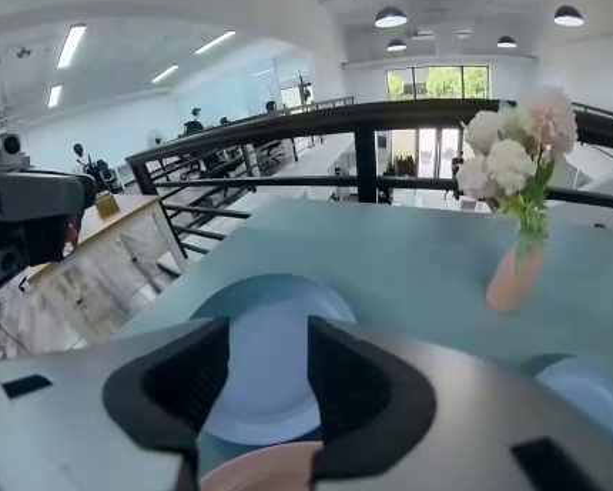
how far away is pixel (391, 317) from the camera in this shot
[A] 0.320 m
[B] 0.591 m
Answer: A
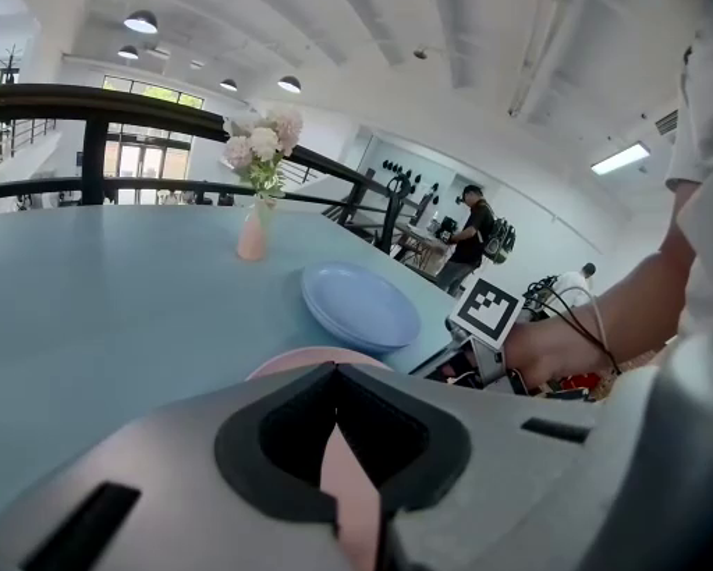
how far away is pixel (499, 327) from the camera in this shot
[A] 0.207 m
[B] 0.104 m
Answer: A
